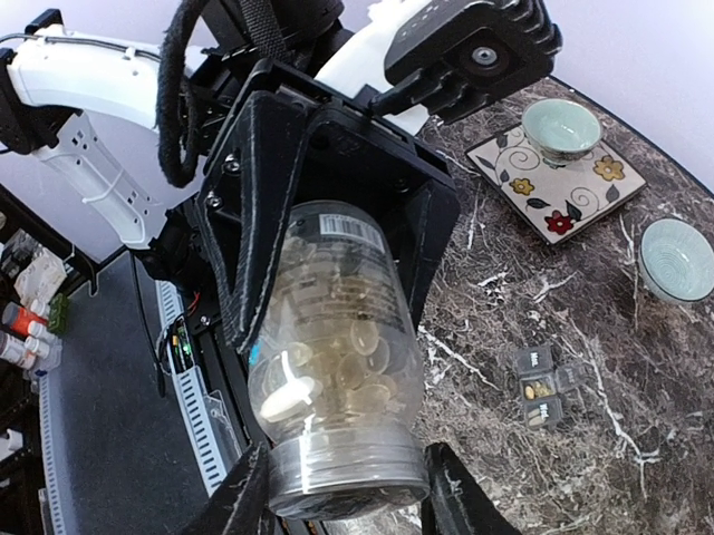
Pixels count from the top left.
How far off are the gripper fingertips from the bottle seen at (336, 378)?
I'd put it at 2.8cm.
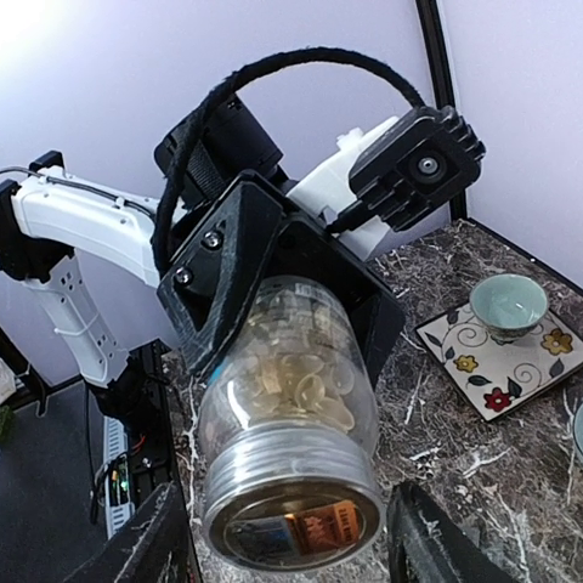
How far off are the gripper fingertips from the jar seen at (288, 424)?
I'd put it at 2.6cm.
